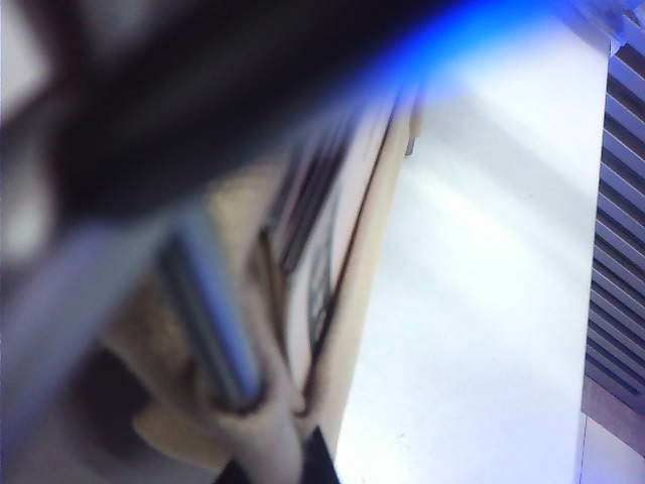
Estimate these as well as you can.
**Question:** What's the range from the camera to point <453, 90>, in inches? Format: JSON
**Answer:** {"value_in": 12.0}

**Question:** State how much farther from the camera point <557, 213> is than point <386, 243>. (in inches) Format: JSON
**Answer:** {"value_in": 2.9}

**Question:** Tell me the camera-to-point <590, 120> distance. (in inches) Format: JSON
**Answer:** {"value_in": 14.5}

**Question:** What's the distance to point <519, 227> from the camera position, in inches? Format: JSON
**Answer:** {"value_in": 10.5}

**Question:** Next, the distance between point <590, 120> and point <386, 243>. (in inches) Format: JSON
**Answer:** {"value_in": 10.1}

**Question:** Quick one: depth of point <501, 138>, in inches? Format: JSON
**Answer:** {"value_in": 11.9}

